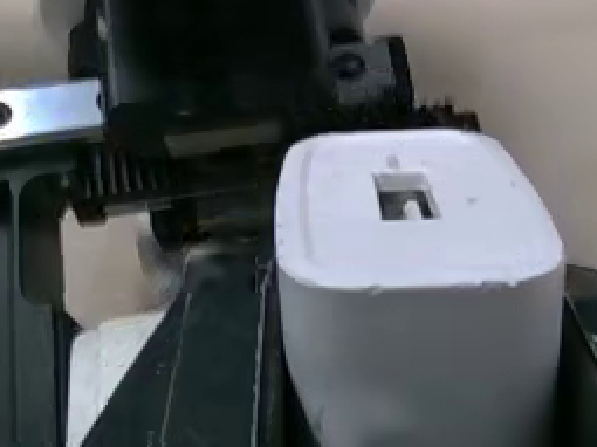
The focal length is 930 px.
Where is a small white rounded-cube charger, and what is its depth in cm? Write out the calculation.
Position in the image: (417, 324)
Edges: (307, 417), (549, 417)
Span in pixels = 549 - 307 = 242 px
Physical span ≈ 1.8 cm
Depth = focal length · physical span / span in pixels = 930 · 1.8 / 242 = 6.9 cm
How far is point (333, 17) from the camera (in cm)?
17.1
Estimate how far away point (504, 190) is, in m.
0.078
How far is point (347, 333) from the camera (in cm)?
6.6
